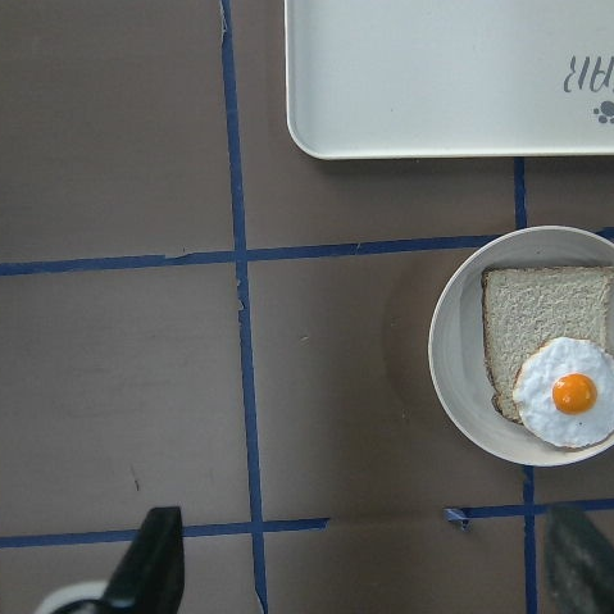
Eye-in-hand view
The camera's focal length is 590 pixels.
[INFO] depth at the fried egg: 48.6 cm
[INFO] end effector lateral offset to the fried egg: Right 19.5 cm
